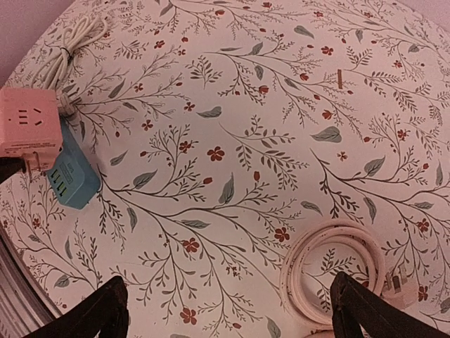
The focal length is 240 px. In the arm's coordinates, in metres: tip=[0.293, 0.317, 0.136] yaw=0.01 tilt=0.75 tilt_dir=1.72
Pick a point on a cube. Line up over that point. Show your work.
Cube: at (29, 130)
Spot straight below the gripper: (246, 264)
Gap right in the picture: about -0.162 m
Gap up in the picture: about 0.100 m
Picture right, in the arm's axes = (cos(yaw), sin(yaw)) = (cos(0.01), sin(0.01)) = (1.000, 0.010)
Picture up, in the arm's axes = (-sin(yaw), cos(yaw)) = (-0.010, 1.000)
Move = gap right * picture right + gap up * picture up = -0.162 * (1.000, 0.010) + 0.100 * (-0.010, 1.000) = (-0.163, 0.098) m
Goal = tip + move = (0.293, 0.317) + (-0.163, 0.098) = (0.130, 0.415) m
Distance to move = sqrt((-0.163)^2 + 0.098^2) = 0.190 m
Lined up to begin with (within 0.02 m)? 0.190 >= 0.02, so no
